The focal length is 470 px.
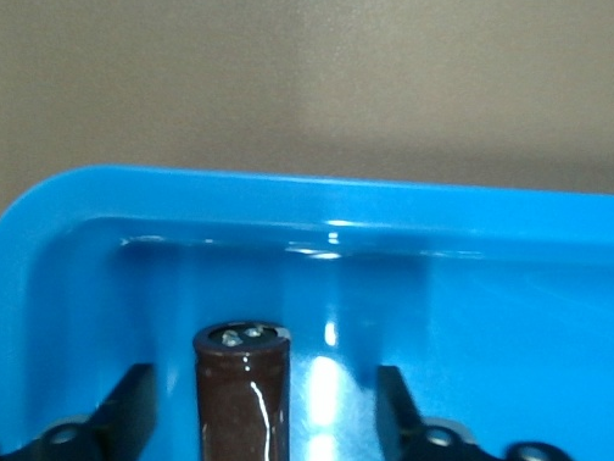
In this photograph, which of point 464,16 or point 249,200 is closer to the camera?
point 249,200

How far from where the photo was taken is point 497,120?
0.525 feet

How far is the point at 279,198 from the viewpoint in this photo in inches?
4.79

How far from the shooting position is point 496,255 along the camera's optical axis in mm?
154

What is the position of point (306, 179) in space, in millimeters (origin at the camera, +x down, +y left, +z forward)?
(-13, 0, 122)

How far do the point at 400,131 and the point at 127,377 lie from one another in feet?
0.386

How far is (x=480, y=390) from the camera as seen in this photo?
167 mm

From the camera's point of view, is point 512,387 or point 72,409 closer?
point 72,409

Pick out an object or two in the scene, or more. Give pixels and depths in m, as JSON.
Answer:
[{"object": "capacitor", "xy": [243, 415], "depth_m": 0.137}]

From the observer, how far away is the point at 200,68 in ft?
0.490

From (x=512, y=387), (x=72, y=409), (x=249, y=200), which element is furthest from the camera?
(x=512, y=387)

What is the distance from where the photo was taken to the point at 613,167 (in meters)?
0.165

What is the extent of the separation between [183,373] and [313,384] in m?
0.044

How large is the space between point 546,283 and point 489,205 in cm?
5.5

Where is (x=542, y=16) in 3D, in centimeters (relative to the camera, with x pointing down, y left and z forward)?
(-7.1, -7.9, 15.8)

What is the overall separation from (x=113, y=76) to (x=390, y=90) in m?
0.089

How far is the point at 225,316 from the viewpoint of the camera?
156 millimetres

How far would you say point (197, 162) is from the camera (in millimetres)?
152
